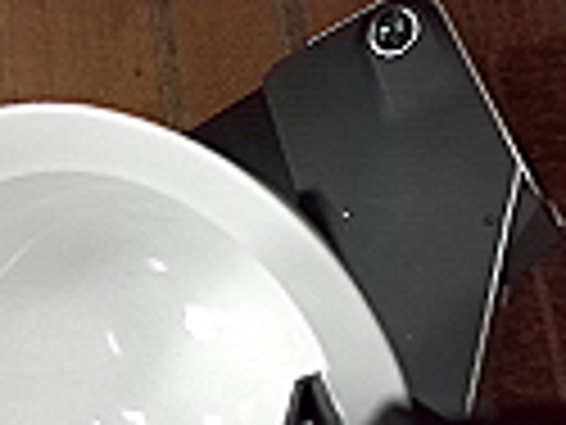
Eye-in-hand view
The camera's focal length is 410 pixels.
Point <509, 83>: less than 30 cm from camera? No
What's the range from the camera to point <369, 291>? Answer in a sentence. The camera is 44.6 cm from point <369, 291>.
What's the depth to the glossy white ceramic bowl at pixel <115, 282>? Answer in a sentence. The depth is 15.0 cm.
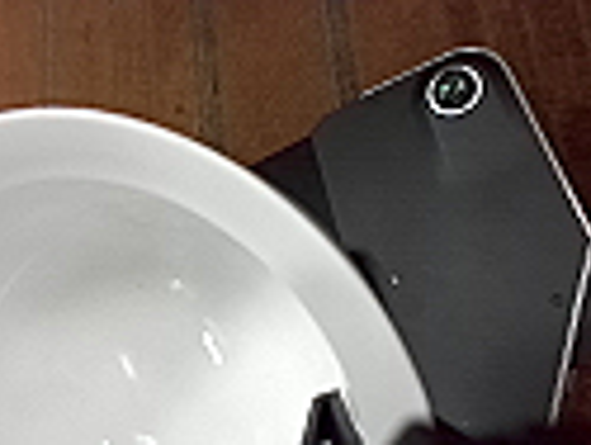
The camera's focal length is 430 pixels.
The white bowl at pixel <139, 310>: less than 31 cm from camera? Yes
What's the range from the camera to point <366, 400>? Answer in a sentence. The camera is 12.9 cm from point <366, 400>.
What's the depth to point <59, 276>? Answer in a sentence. The depth is 15.4 cm.
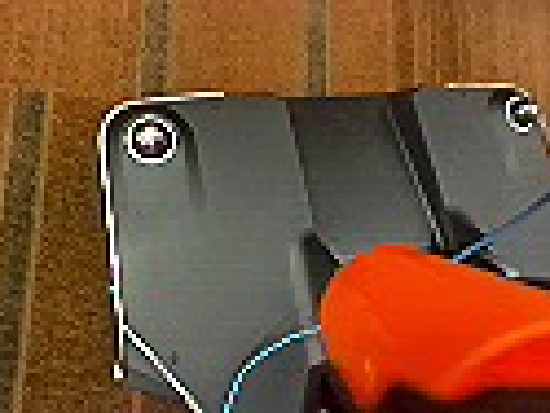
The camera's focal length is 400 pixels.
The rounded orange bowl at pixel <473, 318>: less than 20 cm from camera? Yes
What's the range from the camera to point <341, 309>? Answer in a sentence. The camera is 14.7 cm from point <341, 309>.
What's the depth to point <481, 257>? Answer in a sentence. The depth is 48.8 cm.
